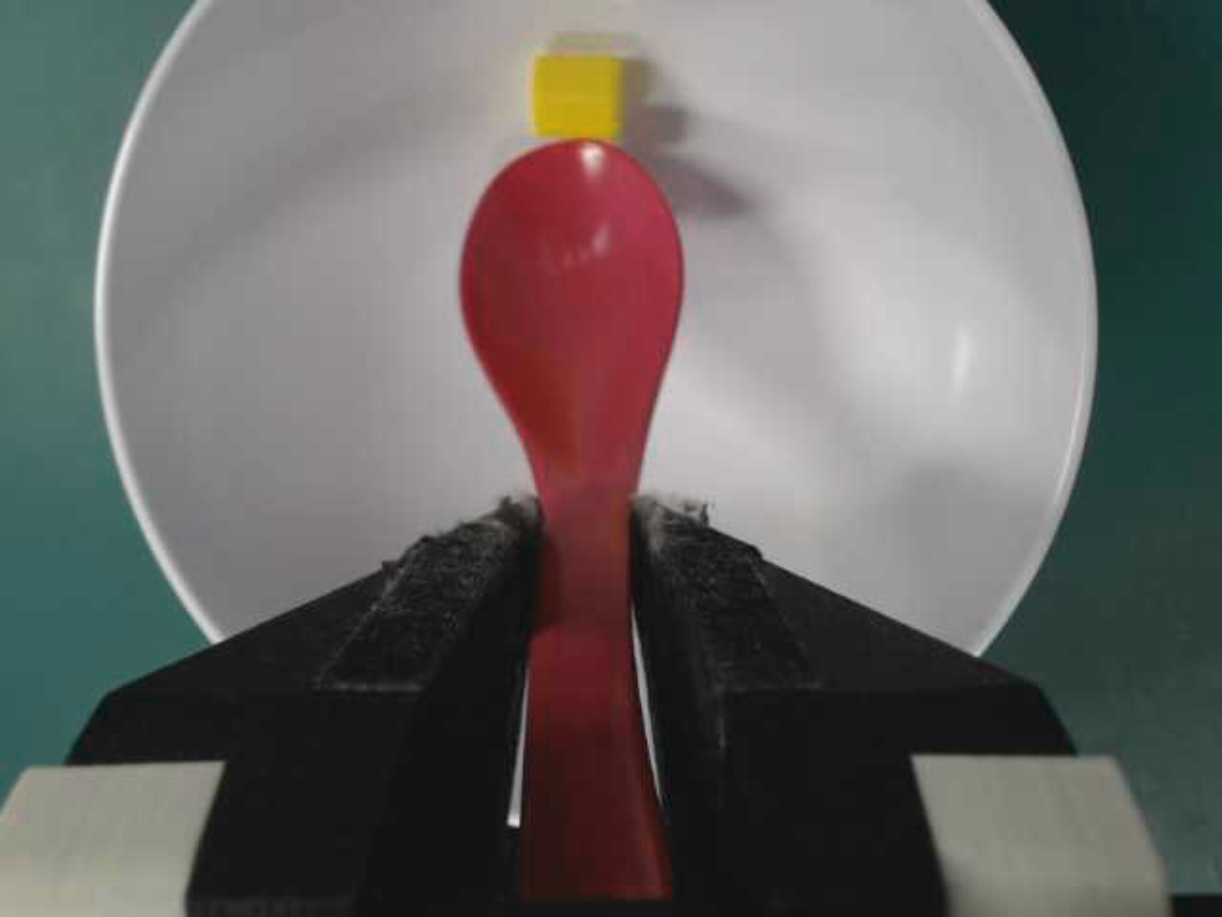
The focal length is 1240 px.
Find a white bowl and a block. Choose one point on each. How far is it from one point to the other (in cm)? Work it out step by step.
White bowl: pixel (875, 405), depth ≈ 21.5 cm
Block: pixel (579, 86), depth ≈ 20.5 cm
Offset in the image plane ≈ 7.3 cm
Depth offset = 21.5 − 20.5 = 1.0 cm
Straight-line distance = √(offset in the image plane² + depth offset²) = √(7.3² + 1.0²) = 7.4 cm
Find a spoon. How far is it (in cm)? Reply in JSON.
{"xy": [537, 310], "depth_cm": 17.5}
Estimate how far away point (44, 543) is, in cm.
28.4
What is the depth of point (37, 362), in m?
0.275
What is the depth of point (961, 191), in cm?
18.6
